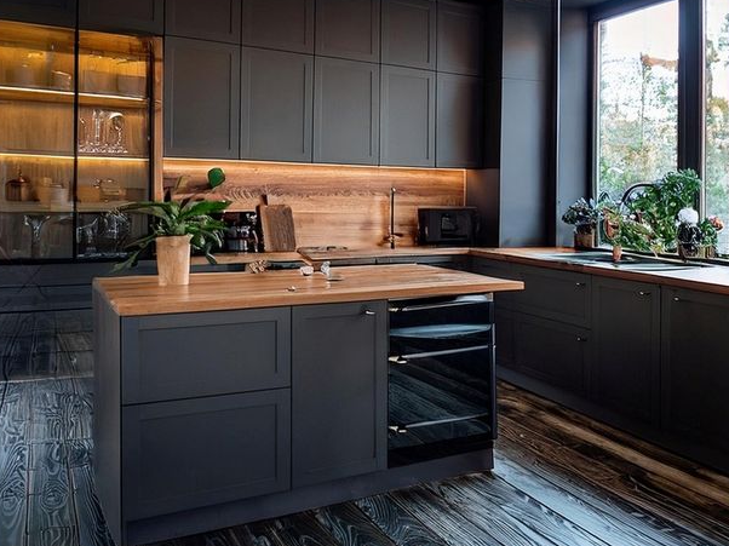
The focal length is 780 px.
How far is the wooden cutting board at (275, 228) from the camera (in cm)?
562.9
